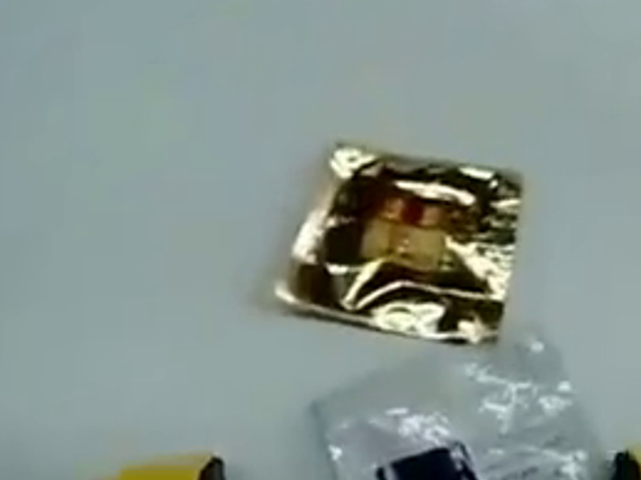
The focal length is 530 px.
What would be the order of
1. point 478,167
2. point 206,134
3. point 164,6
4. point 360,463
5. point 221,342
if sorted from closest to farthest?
point 360,463
point 221,342
point 478,167
point 206,134
point 164,6

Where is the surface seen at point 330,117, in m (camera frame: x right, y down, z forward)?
(0.003, -0.045, 0.188)

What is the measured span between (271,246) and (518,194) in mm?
80

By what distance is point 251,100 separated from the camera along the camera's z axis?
0.657ft

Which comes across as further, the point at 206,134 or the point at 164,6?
the point at 164,6

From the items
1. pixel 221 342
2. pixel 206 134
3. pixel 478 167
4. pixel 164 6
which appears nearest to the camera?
pixel 221 342

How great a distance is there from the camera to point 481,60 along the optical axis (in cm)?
19.6

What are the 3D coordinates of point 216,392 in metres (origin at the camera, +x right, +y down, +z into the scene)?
(-0.029, 0.041, 0.138)

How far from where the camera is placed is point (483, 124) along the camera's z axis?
176 millimetres

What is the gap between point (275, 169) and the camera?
0.584 feet

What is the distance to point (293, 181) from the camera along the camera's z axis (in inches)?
6.84

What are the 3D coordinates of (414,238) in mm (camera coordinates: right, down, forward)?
(28, 0, 154)

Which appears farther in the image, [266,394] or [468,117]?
[468,117]

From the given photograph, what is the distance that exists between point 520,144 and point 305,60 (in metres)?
0.10

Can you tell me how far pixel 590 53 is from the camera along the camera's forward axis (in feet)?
0.63

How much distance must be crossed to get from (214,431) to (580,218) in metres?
0.12

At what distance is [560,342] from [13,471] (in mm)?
168

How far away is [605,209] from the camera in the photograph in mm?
150

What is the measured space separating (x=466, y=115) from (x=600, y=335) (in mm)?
92

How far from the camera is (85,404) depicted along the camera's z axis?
0.462 feet

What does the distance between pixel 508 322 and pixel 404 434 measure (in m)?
0.04

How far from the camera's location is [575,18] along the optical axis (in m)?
0.21
